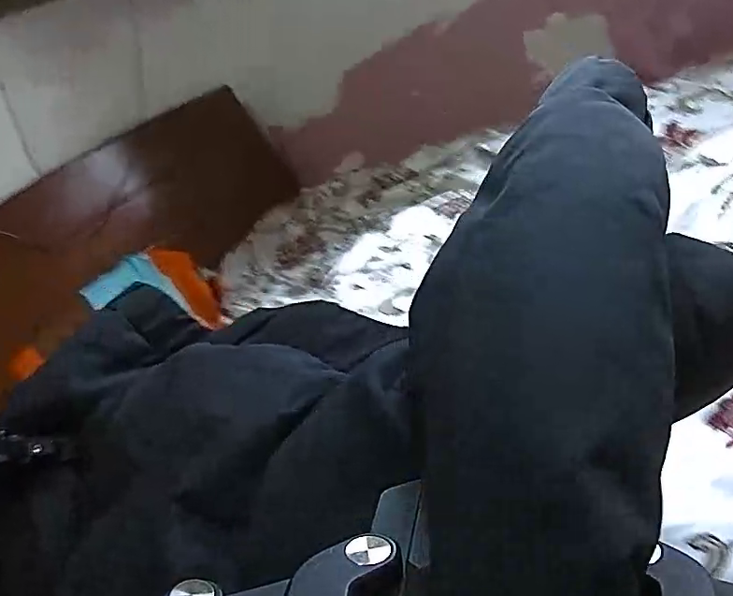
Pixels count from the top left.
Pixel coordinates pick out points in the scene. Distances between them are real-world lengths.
* **pixel 257,129 → pixel 395,3 length:** 0.60 m
* **pixel 276,47 → pixel 409,84 length:** 0.46 m
* **pixel 276,47 camera range:** 1.61 m
* **nearer the camera, pixel 612,541 or pixel 409,84:** pixel 612,541
* **pixel 257,129 depth (from camera):** 1.74 m
* **distance from pixel 612,541 to pixel 357,76:** 1.58 m
* **distance from camera to pixel 395,3:** 1.34 m
* **farther object (pixel 589,468 | pixel 357,76):** pixel 357,76
